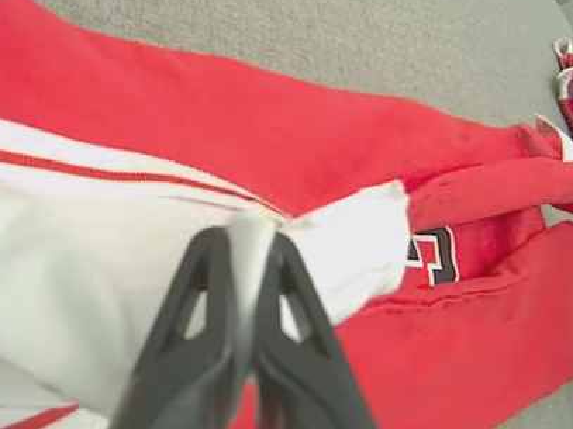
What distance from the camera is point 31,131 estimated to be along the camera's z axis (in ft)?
0.55

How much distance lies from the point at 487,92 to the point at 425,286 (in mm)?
184

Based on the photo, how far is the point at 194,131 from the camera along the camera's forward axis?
216mm

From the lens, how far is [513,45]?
1.693 feet

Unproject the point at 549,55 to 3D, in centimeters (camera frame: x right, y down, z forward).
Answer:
(21.2, -13.0, 58.8)

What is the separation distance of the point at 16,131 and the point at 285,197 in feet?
0.34

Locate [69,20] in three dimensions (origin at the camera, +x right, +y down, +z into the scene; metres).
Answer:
(-0.066, -0.059, 0.205)

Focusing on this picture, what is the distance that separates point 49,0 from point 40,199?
0.257ft

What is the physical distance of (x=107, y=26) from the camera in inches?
8.47

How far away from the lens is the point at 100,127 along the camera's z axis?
0.19 m

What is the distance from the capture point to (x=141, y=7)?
22.8 cm

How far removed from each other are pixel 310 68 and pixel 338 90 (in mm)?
18

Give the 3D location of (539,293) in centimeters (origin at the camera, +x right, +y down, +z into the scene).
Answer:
(12.4, 3.9, 35.9)

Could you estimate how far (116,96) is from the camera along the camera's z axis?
0.20 meters

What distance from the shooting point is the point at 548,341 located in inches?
14.36

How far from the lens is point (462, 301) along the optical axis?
0.30 m
